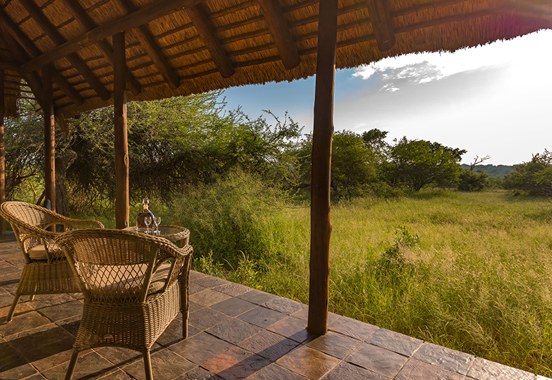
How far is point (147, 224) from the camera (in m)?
2.678
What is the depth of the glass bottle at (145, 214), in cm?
274.7
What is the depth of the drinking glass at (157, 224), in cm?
269.7
